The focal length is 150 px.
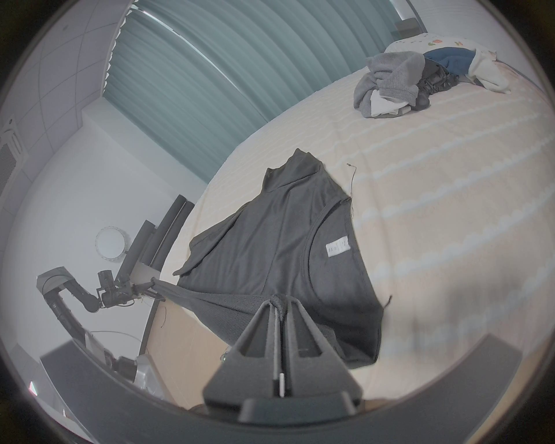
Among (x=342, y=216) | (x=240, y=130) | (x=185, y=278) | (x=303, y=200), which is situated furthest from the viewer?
(x=240, y=130)

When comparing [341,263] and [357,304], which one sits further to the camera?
[341,263]

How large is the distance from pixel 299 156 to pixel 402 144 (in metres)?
0.252

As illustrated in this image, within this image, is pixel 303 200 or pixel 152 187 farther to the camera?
pixel 152 187

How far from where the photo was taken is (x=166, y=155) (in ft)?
6.597

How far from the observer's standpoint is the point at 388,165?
0.672 feet

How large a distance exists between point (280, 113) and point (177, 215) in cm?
200.8

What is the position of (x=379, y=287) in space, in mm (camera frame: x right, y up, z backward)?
(108, -69, -132)

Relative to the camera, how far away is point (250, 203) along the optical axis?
40.4cm

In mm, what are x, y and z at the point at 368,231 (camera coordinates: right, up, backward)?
(118, -13, -174)

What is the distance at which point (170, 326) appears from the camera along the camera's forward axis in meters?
1.317

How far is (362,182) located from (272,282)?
0.212m

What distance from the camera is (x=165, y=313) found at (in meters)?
1.528

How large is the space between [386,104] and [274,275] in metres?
0.433

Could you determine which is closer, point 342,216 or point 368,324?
point 368,324

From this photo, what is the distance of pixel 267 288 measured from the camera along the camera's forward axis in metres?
0.213

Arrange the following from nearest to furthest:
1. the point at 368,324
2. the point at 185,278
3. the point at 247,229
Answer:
1. the point at 368,324
2. the point at 247,229
3. the point at 185,278

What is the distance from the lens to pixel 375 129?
26.7 centimetres

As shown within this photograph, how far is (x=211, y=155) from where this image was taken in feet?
6.688

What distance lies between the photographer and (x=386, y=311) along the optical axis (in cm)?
11.3

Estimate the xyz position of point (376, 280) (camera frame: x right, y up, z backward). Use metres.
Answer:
(0.108, -0.063, -0.138)

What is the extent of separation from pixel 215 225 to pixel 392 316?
1.753 feet

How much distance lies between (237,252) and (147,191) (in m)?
2.480
